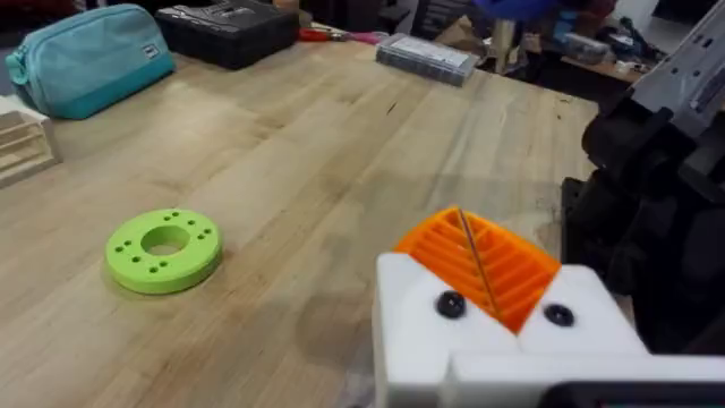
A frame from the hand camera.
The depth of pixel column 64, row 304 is 12.2 in.
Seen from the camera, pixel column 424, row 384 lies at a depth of 3.6 in.
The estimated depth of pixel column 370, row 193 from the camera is 19.1 in.
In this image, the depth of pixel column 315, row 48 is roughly 33.9 in.
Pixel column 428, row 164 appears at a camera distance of 22.1 in.
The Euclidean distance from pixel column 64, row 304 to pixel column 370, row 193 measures 12.1 in.
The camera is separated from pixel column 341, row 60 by 32.5 in.
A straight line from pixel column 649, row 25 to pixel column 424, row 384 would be 94.2 in long.
